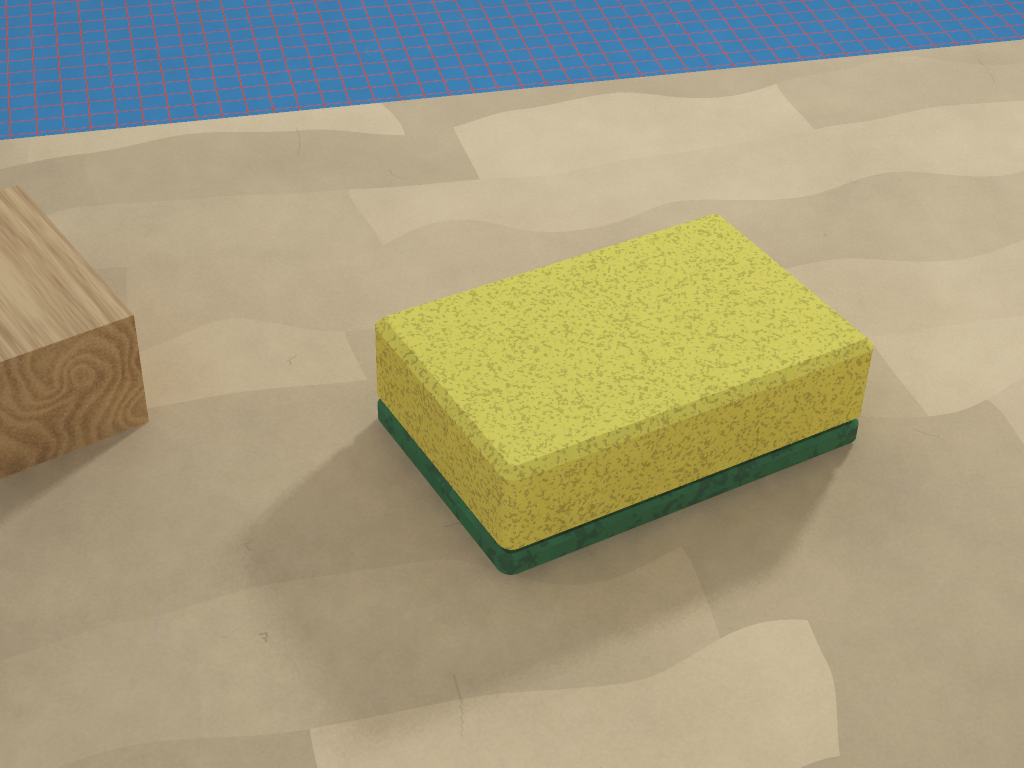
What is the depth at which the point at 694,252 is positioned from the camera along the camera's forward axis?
15.37 inches

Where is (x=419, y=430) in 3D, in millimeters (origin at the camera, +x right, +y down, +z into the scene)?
(-20, 10, 364)

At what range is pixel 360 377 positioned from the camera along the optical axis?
398mm

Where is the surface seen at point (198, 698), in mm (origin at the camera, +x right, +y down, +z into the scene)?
(-58, 59, 321)

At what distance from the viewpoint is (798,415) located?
366 mm

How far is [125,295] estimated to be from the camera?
0.421 metres

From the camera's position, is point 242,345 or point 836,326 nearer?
point 836,326

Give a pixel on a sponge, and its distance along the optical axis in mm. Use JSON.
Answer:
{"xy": [616, 388], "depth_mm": 351}

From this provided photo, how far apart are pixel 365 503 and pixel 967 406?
14.0 centimetres

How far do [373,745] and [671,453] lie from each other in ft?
0.282

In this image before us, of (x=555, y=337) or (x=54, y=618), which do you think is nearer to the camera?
(x=54, y=618)

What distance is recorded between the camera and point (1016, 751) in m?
0.316

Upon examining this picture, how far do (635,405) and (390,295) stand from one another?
0.098m

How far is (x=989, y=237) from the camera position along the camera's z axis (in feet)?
1.476

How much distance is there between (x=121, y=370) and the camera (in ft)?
1.217

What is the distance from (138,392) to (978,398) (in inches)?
7.49

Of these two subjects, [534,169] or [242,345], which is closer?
[242,345]

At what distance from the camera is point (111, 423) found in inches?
14.85
